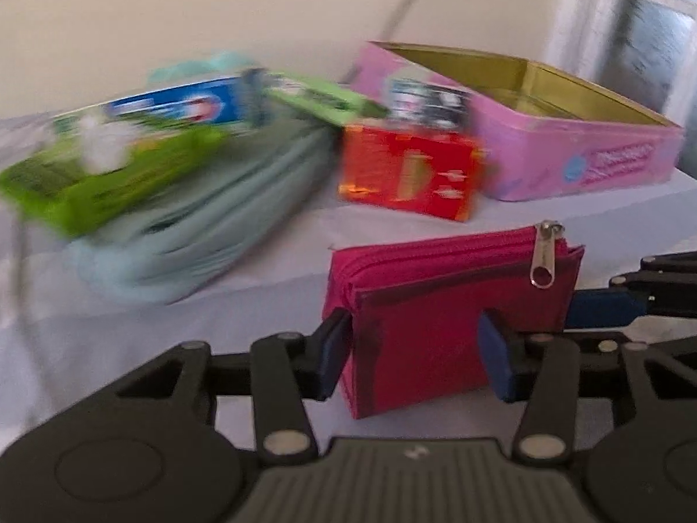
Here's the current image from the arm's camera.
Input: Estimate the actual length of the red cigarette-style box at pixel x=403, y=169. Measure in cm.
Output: 8.8 cm
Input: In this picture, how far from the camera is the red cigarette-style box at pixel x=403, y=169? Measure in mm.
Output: 275 mm
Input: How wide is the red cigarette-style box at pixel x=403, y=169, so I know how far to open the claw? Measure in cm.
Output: 5.3 cm
